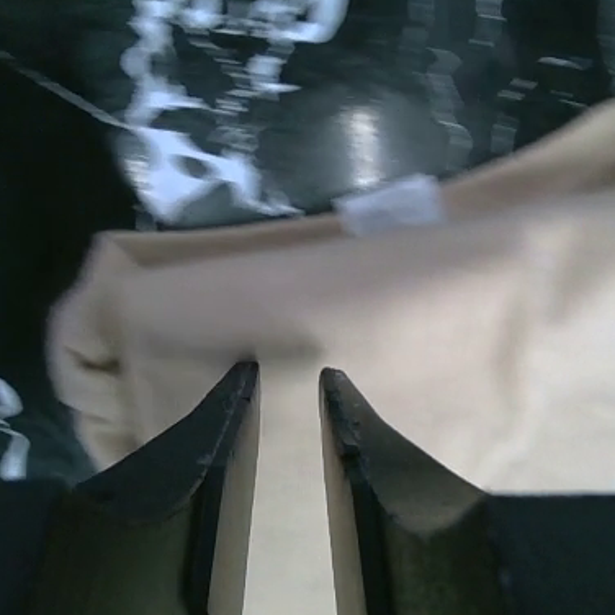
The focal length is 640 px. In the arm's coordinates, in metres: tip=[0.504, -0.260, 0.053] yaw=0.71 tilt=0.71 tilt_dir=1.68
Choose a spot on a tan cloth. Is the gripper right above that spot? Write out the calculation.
Tan cloth: at (561, 337)
Where the gripper would land: (270, 364)
Offset right in the image ≈ 0.095 m
Offset up in the image ≈ -0.005 m (measured parallel to the ground, though from here the point appears above the landing spot)
Image right, in the arm's axes = (cos(yaw), sin(yaw)) = (cos(0.71), sin(0.71)) = (0.758, 0.652)
Image up, in the arm's axes = (-sin(yaw), cos(yaw)) = (-0.652, 0.758)
Move = offset right × image right + offset up × image up = 0.095 × (0.758, 0.652) + (-0.005) × (-0.652, 0.758) = (0.075, 0.058) m
New position = tip + move = (0.504, -0.260) + (0.075, 0.058) = (0.579, -0.202) m
Length of the move = √(0.075² + 0.058²) = 0.095 m
Lined up (within 0.02 m)? 0.095 ≥ 0.02, so no
